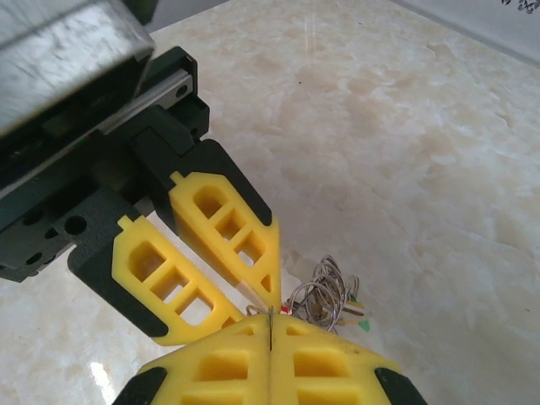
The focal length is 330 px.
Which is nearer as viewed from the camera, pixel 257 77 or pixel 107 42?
pixel 107 42

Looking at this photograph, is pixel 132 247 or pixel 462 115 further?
pixel 462 115

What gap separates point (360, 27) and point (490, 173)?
0.325 metres

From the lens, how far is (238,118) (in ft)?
1.430

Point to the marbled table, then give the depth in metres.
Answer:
(405, 169), 0.365 metres

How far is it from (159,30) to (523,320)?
0.654m

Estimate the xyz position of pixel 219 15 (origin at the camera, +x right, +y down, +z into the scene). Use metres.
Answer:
(-0.092, -0.346, 0.598)

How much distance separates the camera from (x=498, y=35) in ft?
1.587

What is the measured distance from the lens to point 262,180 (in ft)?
1.227

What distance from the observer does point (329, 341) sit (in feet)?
0.241

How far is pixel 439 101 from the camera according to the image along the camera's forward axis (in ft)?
1.382

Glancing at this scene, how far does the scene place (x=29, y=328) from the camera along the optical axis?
0.301 m

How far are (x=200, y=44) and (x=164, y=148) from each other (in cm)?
50.6

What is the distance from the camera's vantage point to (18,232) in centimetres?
9.8

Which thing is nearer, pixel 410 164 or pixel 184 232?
pixel 184 232

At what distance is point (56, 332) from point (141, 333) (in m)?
0.080

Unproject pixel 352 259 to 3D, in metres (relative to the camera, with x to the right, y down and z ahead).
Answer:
(0.077, 0.050, 0.312)

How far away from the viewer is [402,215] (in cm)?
33.4
